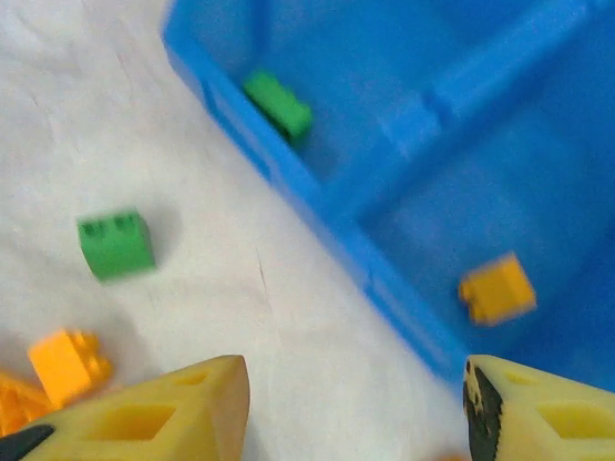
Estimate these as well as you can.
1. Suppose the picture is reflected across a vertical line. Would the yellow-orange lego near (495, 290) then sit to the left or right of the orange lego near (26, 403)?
left
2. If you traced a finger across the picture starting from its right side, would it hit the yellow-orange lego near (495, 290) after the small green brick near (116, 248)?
no
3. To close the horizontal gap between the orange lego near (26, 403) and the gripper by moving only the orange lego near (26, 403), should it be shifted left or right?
right
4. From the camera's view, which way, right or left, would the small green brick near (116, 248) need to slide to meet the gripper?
right
